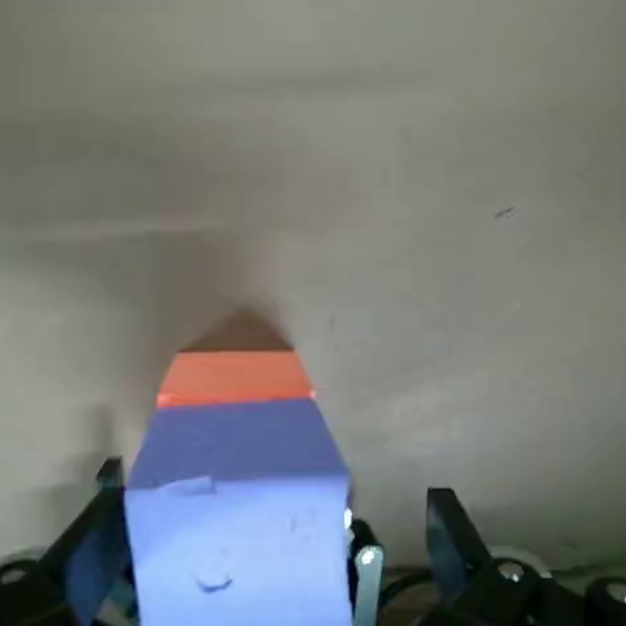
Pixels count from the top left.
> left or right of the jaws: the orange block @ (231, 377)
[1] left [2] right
[1]
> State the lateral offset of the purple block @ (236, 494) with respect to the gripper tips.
0.009 m to the left
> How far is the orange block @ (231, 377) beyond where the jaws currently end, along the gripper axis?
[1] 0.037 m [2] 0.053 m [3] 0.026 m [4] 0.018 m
[2]
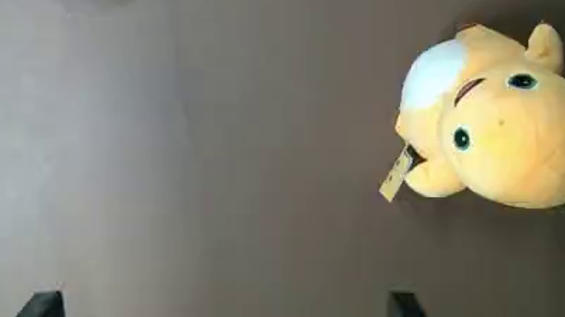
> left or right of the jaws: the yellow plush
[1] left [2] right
[2]
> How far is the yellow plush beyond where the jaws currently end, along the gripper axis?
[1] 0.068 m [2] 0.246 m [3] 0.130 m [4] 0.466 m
[2]
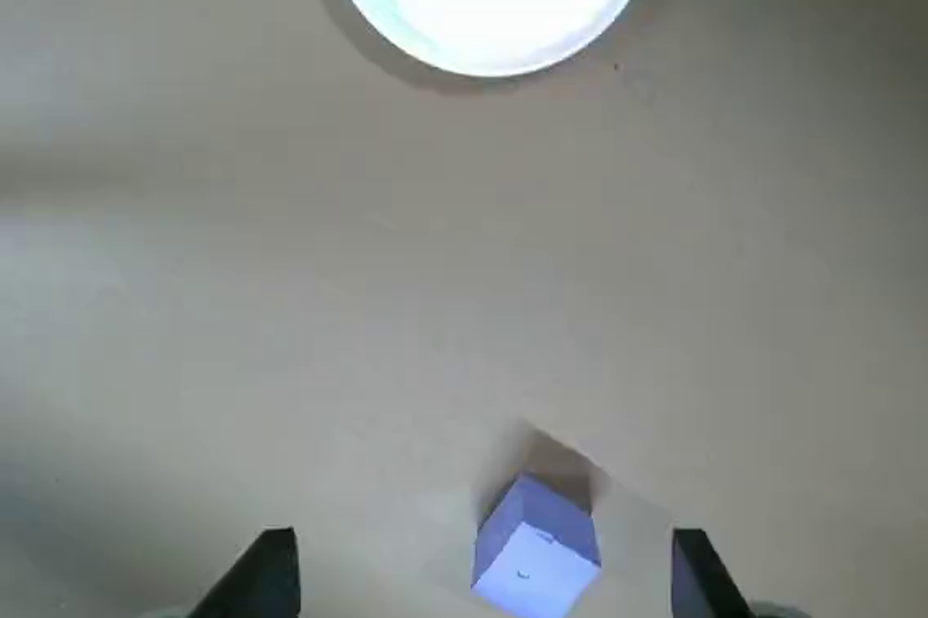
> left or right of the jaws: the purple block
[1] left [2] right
[2]
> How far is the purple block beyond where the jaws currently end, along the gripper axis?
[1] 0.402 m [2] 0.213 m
[2]
